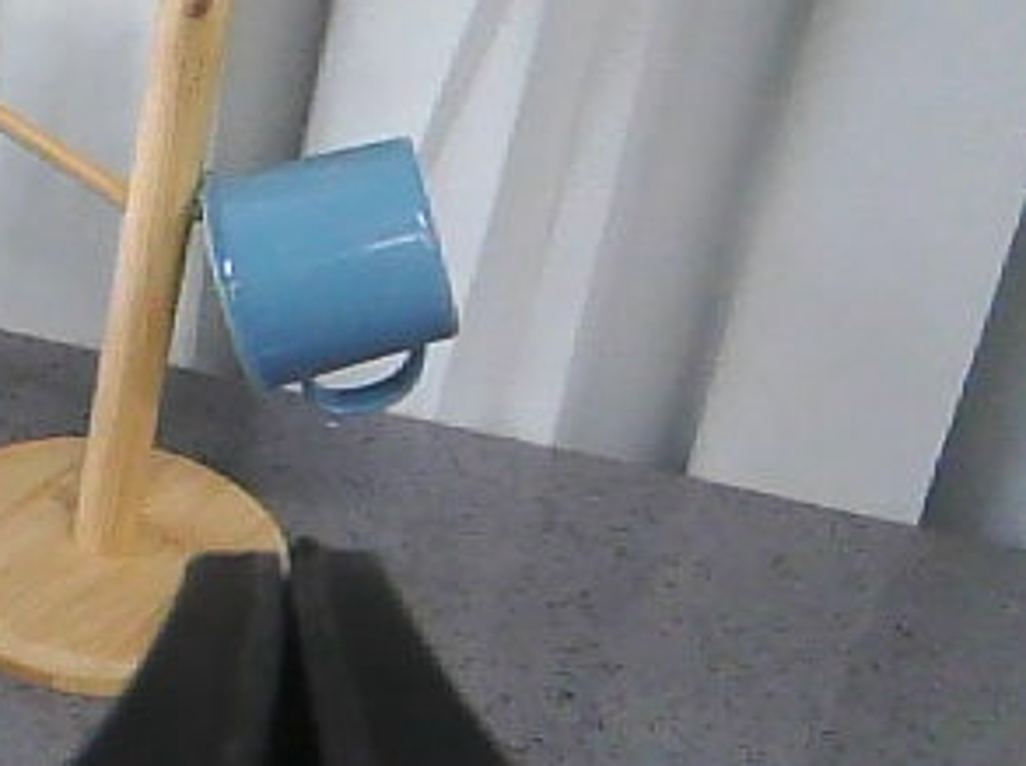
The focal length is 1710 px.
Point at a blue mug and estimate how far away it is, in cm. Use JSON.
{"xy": [327, 257], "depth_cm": 50.9}
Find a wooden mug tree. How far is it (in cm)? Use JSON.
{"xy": [47, 554], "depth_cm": 56.3}
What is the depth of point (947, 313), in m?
0.650
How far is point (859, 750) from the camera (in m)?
0.564
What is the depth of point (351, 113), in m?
0.659
